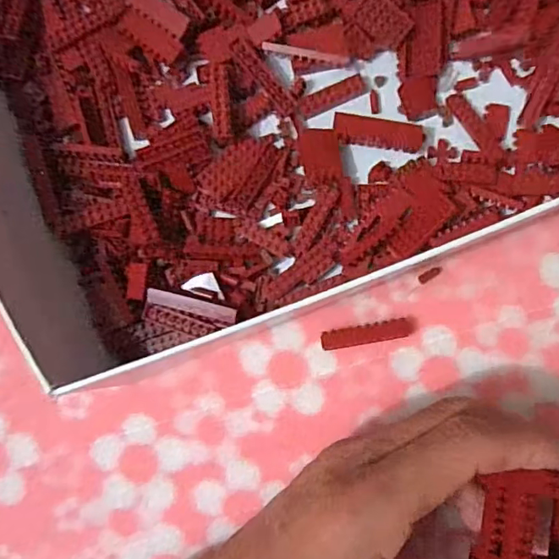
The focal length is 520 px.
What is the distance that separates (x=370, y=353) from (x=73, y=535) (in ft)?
0.53

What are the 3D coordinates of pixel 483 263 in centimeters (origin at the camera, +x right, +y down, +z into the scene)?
(9.5, -0.8, 23.2)

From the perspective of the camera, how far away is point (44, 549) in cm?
24.9

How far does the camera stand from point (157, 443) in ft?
0.81

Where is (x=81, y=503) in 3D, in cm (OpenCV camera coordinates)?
(-9.1, 10.5, 24.9)

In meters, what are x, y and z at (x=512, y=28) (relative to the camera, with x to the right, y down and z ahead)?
(0.108, -0.116, 0.238)

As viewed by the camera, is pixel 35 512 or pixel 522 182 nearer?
pixel 522 182

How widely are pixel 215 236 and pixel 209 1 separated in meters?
0.11

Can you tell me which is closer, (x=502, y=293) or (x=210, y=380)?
(x=502, y=293)

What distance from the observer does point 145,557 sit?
0.24 m

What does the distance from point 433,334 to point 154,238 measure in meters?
0.14

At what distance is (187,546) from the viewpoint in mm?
236

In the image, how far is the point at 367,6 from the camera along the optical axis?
9.70 inches

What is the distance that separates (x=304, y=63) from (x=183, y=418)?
6.88 inches

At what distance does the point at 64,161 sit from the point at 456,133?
0.18 meters

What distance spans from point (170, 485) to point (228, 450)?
31mm

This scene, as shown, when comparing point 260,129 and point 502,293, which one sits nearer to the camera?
point 502,293

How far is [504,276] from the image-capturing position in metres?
0.23

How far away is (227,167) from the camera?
0.832 feet

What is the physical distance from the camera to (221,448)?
243mm

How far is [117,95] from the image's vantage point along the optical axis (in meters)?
0.27
